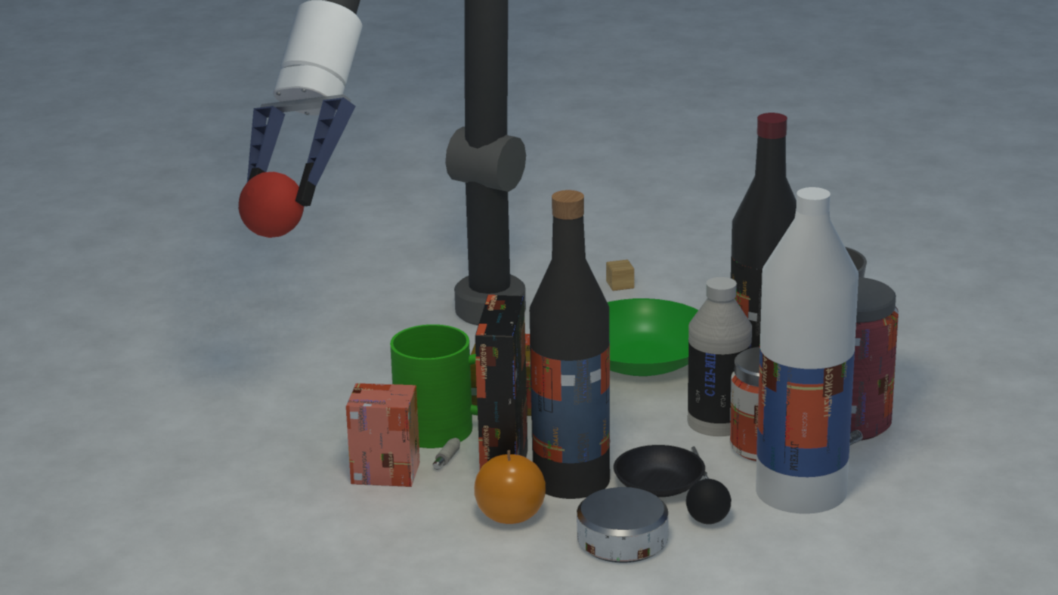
Let me know the depth of the bottle @ (806, 363). I need it in centimetres. Round it. Just the number.

191

Estimate the distance between the camera and the block @ (620, 275). I need it in centimetres. Round it. Just the number.

243

What distance separates the can @ (622, 525) from the camera, in centimetres? Round it. Just the number.

190

Less than 300 cm from the camera: is that where the box @ (383, 434) is?

yes

Point (180, 431) is how far from the camera, in centimetres? Round it. Just the number.

215

So how far away from us is point (762, 235) in this picture, in centimetres? Round it. Just the number.

211

Is point (978, 439) out past 400 cm from the camera?

no

Report the depth value at point (875, 436). I need it in centimetres. Round it. Just the number.

210

